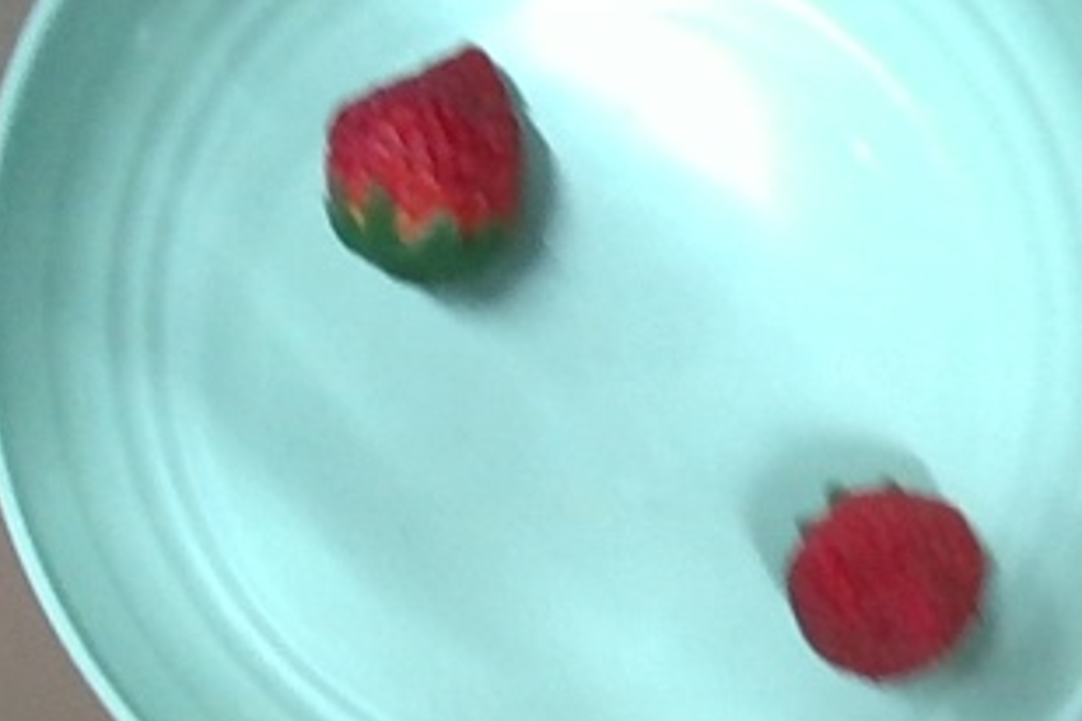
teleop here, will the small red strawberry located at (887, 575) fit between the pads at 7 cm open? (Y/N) Y
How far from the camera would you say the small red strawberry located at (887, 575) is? From where the picture was taken, the small red strawberry located at (887, 575) is about 20.7 cm away.
